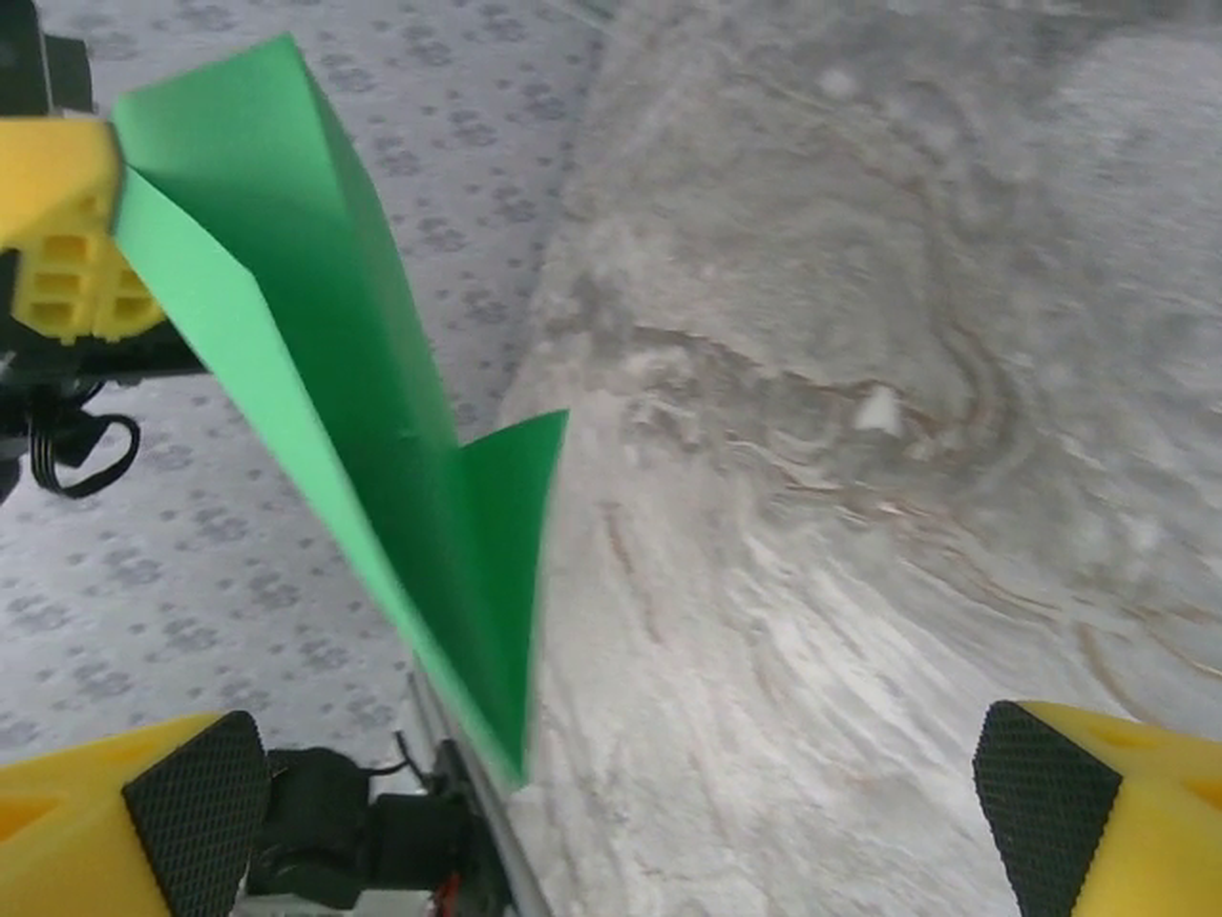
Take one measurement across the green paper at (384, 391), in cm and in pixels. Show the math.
Physical size ≈ 15.7 cm
Opposite edges: (164, 85), (535, 602)
Size in the image = √((535 − 164)² + (602 − 85)²) = 636 px
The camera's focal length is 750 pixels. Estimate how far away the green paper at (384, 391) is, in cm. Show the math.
Distance from the camera = focal length × physical size / size in the image = 750 × 15.7 / 636 = 18.5 cm
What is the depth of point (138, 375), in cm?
25.2
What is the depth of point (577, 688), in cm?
44.4
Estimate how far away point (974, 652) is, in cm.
21.4
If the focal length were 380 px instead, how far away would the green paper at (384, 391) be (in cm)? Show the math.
Distance from the camera = focal length × physical size / size in the image = 380 × 15.7 / 636 = 9.4 cm
